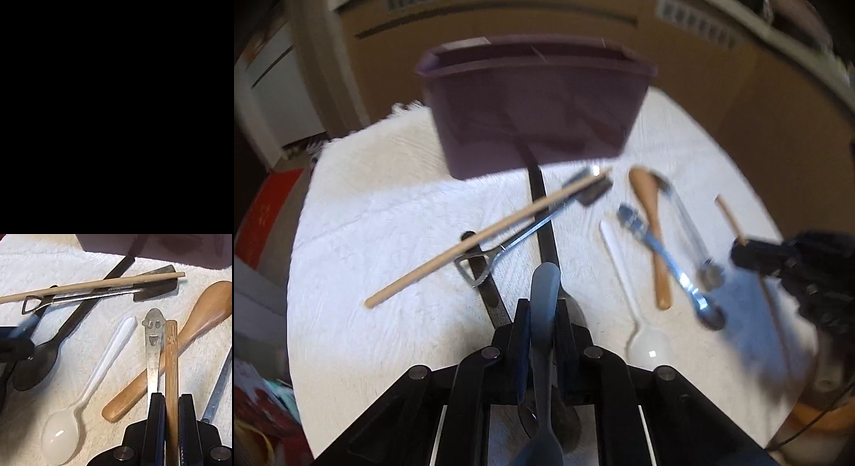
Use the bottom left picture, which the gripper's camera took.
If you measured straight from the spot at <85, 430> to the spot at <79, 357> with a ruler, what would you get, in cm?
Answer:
6.2 centimetres
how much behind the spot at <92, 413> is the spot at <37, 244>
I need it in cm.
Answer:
15.7 centimetres
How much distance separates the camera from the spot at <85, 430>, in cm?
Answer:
18.7 centimetres
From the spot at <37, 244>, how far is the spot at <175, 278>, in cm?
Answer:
22.6 centimetres
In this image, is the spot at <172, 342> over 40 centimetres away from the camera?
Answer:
no
